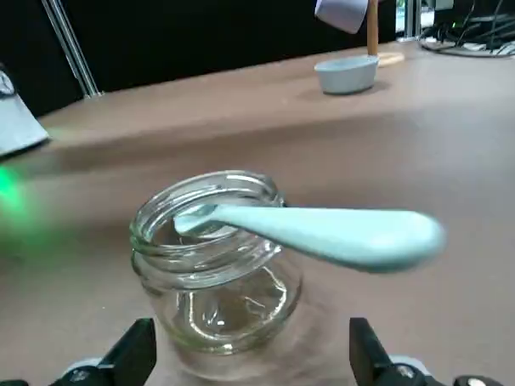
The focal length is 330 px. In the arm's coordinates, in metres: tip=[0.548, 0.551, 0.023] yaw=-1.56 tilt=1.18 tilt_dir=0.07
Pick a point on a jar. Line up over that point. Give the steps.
Jar: pixel (217, 301)
Going straight down, the gripper lands at: (263, 352)
Offset right in the picture ≈ -0.023 m
Offset up in the picture ≈ 0.021 m
Picture right, in the arm's axes = (cos(yaw), sin(yaw)) = (cos(-1.56), sin(-1.56)) = (0.011, -1.000)
Picture up, in the arm's axes = (-sin(yaw), cos(yaw)) = (1.000, 0.011)
Move = offset right · picture right + offset up · picture up = -0.023 · (0.011, -1.000) + 0.021 · (1.000, 0.011) = (0.021, 0.023) m
Target = tip + move = (0.548, 0.551) + (0.021, 0.023) = (0.569, 0.574) m
Length of the move = √(0.021² + 0.023²) = 0.031 m
Already lined up (within 0.02 m)? 0.031 ≥ 0.02, so no
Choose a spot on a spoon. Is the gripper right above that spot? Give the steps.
Spoon: pixel (369, 240)
Going straight down, the gripper lands at: (263, 352)
Offset right in the picture ≈ 0.043 m
Offset up in the picture ≈ -0.046 m (measured in the arm's xy plane; from this camera angle, the point appears above the landing spot)
Picture right, in the arm's axes = (cos(yaw), sin(yaw)) = (cos(-1.56), sin(-1.56)) = (0.011, -1.000)
Picture up, in the arm's axes = (-sin(yaw), cos(yaw)) = (1.000, 0.011)
Move = offset right · picture right + offset up · picture up = 0.043 · (0.011, -1.000) + (-0.046) · (1.000, 0.011) = (-0.046, -0.044) m
Target = tip + move = (0.548, 0.551) + (-0.046, -0.044) = (0.502, 0.507) m
Length of the move = √((-0.046)² + (-0.044)²) = 0.064 m
Lined up (within 0.02 m)? 0.064 ≥ 0.02, so no
